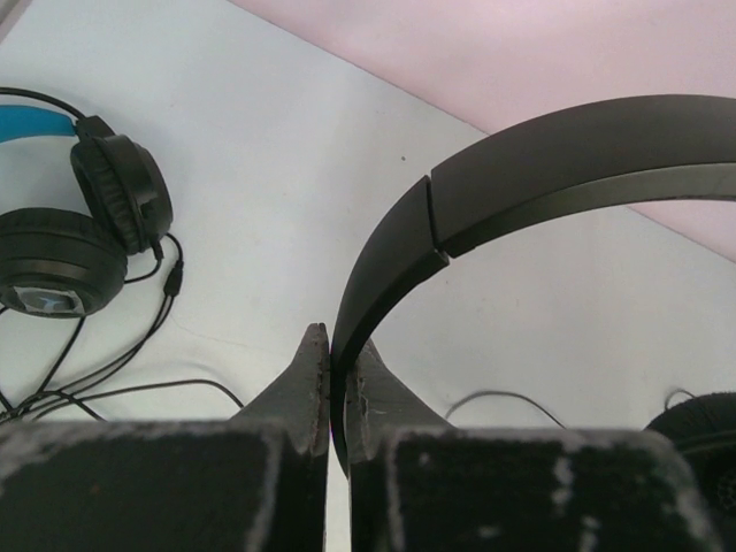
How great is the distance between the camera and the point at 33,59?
472mm

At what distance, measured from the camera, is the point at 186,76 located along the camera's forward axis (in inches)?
21.12

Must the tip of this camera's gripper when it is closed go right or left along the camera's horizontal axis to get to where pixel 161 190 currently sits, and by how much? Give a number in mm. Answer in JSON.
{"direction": "left", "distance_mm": 161}

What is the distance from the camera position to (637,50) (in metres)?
0.560

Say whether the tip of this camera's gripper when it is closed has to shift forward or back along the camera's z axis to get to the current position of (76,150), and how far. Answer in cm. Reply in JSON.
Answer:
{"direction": "forward", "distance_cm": 23.4}

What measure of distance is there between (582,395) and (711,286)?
36.6 centimetres

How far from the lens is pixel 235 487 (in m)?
0.032

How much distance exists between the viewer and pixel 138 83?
1.674 feet

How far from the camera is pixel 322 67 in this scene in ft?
2.038

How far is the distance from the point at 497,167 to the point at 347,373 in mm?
52

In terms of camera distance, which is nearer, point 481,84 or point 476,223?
point 476,223

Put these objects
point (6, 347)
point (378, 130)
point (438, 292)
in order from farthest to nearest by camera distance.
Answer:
1. point (378, 130)
2. point (438, 292)
3. point (6, 347)

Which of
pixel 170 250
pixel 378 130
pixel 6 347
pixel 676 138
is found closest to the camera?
pixel 676 138

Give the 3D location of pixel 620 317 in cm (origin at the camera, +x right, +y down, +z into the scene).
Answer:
(35.2, 5.9, 70.2)

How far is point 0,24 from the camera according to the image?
483 millimetres

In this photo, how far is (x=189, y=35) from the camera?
554 mm

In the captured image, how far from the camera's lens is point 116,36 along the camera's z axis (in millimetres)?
516

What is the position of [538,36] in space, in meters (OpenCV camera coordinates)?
(0.193, -0.273, 0.567)

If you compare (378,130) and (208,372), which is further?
(378,130)

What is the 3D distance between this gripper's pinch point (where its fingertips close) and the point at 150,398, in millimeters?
341

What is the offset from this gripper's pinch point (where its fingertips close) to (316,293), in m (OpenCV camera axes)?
(-0.046, 0.001, 0.372)

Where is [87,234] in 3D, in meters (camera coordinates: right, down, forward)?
(-0.205, -0.031, 0.352)

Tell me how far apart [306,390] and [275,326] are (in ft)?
1.332

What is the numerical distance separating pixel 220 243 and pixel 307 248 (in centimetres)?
9.2

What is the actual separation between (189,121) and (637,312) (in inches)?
25.57

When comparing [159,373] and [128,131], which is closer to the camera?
[159,373]

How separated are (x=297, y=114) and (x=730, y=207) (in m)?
0.658
